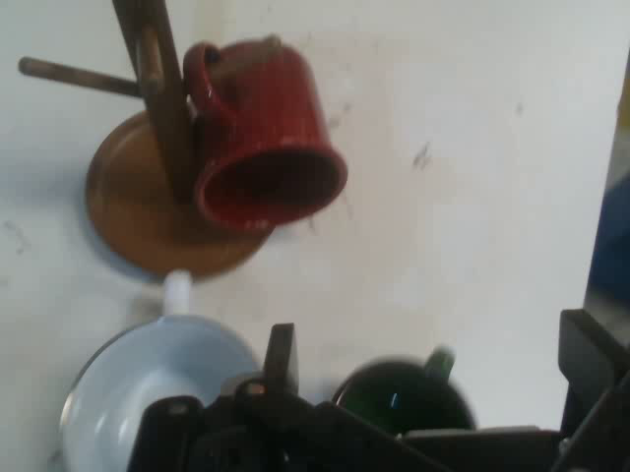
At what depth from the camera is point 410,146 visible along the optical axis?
522 mm

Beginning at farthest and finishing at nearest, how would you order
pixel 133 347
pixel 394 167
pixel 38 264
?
pixel 394 167 > pixel 38 264 > pixel 133 347

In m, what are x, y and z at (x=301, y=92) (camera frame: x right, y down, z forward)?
(-0.009, -0.091, 0.380)

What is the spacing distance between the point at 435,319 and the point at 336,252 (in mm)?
92

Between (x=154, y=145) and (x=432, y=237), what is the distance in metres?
0.236

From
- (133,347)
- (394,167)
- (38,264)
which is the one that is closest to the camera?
(133,347)

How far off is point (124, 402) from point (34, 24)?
0.346 meters

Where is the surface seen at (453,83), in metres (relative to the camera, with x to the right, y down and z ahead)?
(0.128, -0.142, 0.555)

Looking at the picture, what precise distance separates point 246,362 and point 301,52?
0.302 metres

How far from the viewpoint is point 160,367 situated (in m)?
0.400

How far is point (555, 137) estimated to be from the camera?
1.781ft

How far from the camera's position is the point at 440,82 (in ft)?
1.818

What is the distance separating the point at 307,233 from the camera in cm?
47.4

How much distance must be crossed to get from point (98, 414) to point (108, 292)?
9.6cm

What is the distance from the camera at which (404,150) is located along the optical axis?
0.518m

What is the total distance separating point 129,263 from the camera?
0.447m

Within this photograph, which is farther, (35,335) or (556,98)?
(556,98)

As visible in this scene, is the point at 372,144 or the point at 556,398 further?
the point at 372,144

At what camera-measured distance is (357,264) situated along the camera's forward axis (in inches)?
18.42

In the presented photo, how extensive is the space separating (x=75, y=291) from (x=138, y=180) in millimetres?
96

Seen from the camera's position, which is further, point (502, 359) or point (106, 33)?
point (106, 33)

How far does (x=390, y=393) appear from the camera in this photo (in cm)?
36.2

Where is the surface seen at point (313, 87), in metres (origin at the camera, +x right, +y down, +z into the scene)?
(-0.002, -0.100, 0.401)
